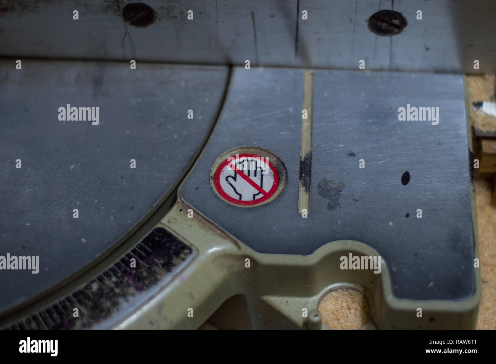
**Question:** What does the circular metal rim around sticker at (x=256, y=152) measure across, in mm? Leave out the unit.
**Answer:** 28

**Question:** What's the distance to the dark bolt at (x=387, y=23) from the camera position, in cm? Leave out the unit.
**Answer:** 33.0

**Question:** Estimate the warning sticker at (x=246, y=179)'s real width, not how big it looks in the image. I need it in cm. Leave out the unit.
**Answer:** 2.7

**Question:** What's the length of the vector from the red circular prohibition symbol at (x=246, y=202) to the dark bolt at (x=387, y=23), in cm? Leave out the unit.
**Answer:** 8.4

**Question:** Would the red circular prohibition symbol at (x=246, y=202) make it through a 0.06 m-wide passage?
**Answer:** yes

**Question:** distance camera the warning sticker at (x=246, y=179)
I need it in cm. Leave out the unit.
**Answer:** 32.6

